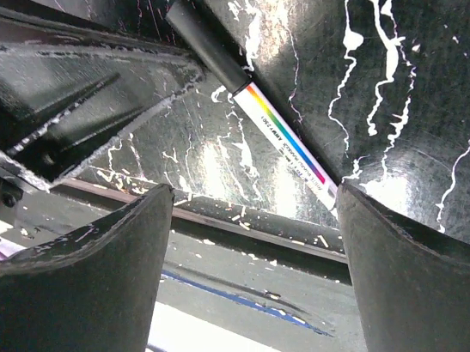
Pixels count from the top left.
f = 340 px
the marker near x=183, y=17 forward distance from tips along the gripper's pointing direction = 4.6 centimetres
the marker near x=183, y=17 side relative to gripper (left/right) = Left
